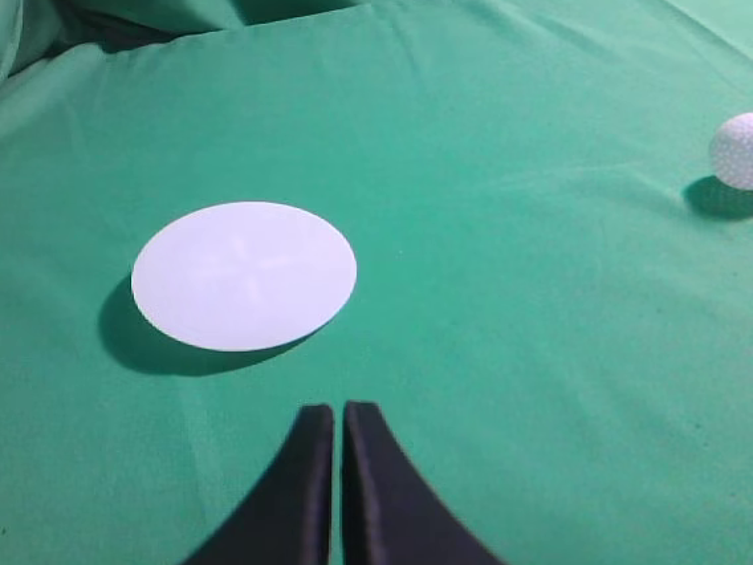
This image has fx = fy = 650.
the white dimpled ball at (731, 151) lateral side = right
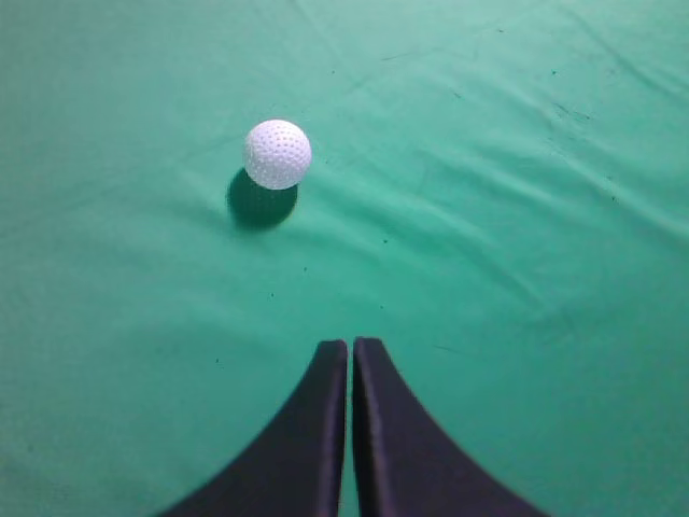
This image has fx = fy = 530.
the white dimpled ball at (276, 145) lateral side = left
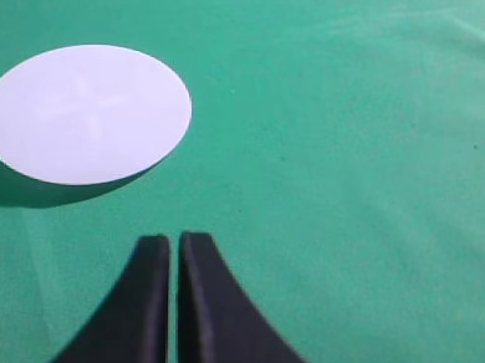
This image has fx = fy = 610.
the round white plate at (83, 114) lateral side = left
